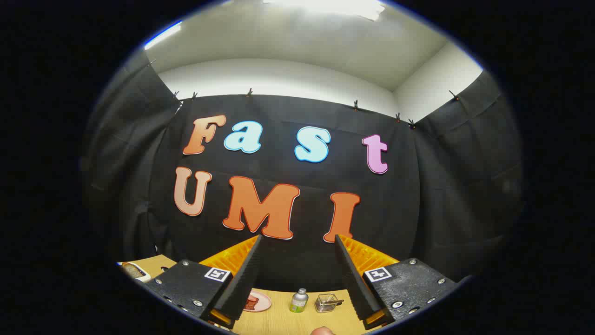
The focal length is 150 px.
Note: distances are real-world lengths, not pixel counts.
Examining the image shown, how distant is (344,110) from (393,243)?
1.013 m

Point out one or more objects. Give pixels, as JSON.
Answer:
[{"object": "pink plate", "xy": [257, 301]}, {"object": "wooden table", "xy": [278, 320]}, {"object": "small clear container", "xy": [327, 302]}, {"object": "small bottle", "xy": [298, 300]}]

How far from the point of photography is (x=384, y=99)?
165.1 cm

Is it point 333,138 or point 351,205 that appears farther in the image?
point 333,138

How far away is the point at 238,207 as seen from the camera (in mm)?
689

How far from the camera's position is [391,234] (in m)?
0.685

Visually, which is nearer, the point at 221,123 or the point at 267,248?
the point at 267,248

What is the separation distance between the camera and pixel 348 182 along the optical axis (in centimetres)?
76.6

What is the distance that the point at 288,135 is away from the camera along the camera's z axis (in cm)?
83.2

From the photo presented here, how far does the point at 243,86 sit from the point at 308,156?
1.395m

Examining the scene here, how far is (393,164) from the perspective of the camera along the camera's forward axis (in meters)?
0.828

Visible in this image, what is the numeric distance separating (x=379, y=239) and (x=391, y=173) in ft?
1.448

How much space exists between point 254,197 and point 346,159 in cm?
53.0

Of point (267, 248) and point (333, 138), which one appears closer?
point (267, 248)

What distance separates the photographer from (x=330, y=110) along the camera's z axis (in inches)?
36.44

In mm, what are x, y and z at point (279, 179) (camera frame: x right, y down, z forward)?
(-109, 35, 748)

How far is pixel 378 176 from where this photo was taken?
792 mm

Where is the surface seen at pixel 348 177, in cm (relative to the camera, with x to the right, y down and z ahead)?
(24.6, 2.0, 77.5)
